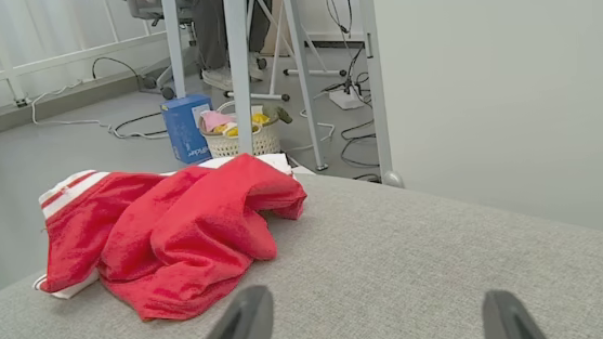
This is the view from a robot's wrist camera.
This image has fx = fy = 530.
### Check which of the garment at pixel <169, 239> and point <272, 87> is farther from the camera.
point <272, 87>

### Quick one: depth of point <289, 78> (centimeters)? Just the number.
256.3

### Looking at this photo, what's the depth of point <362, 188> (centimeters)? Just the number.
51.0

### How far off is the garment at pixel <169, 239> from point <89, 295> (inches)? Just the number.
3.9

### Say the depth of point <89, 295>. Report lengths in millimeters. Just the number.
410

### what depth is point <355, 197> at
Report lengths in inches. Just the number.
19.1

